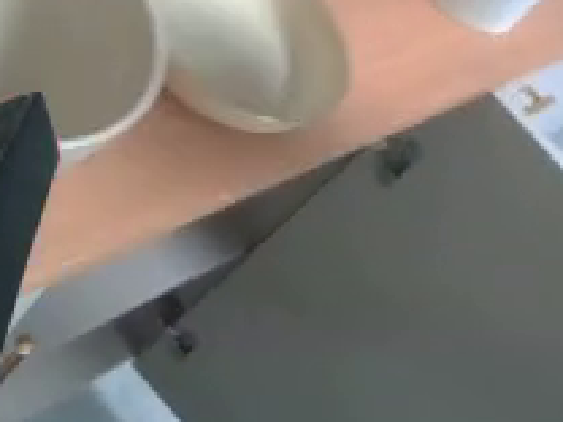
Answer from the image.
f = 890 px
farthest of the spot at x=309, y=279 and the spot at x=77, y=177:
spot at x=309, y=279
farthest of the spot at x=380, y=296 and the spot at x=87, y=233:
spot at x=380, y=296
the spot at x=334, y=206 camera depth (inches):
32.4
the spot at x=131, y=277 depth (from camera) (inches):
32.3
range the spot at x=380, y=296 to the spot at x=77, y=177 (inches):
19.3
